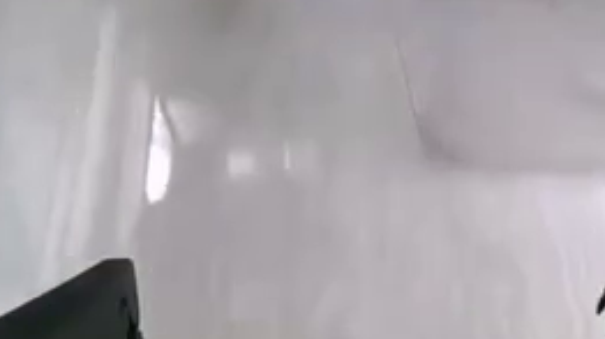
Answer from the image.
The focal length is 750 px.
Tell me how far into the scene the surface at <518, 240> sits, measured from the camera.
approx. 332 mm
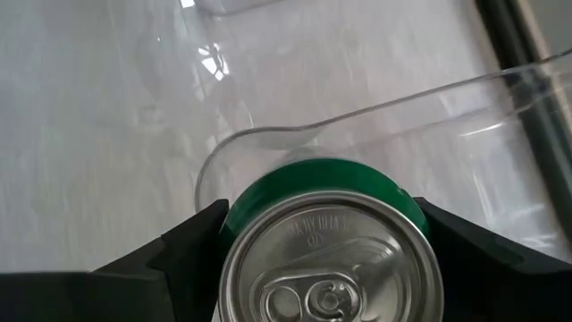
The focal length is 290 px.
Tell me how far into the scene the surface at <480, 139> sits, measured from the camera.
approx. 245 mm
